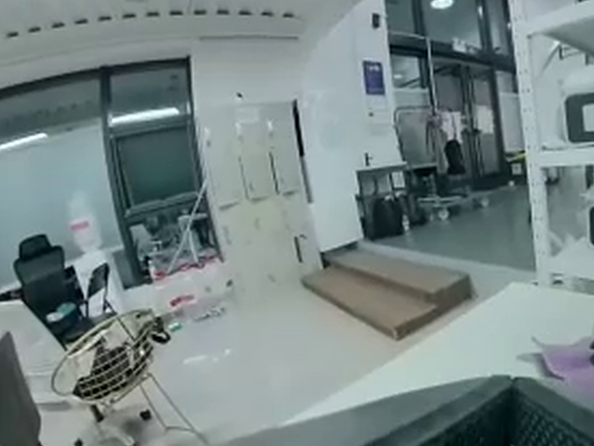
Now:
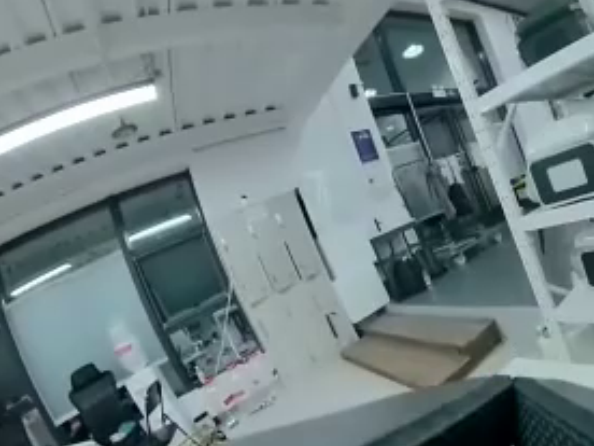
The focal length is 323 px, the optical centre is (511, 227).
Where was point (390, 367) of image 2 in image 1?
[352, 302]
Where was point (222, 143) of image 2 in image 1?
[231, 38]
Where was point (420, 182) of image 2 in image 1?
[420, 129]
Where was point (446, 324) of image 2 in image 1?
[418, 270]
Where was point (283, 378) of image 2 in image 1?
[236, 290]
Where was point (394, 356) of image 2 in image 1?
[359, 292]
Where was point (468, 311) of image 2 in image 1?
[442, 261]
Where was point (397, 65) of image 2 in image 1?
[424, 10]
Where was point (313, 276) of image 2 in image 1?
[290, 193]
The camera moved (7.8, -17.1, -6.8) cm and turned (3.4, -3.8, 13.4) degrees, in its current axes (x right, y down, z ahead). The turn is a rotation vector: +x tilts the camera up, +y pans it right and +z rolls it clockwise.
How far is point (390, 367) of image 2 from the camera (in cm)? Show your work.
Same point in image 1: (352, 302)
Lens distortion: too large to triangulate
Depth by eye ~ 238.5 cm
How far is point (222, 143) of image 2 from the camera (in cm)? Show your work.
Same point in image 1: (231, 38)
Lens distortion: too large to triangulate
Depth by eye ~ 271.6 cm
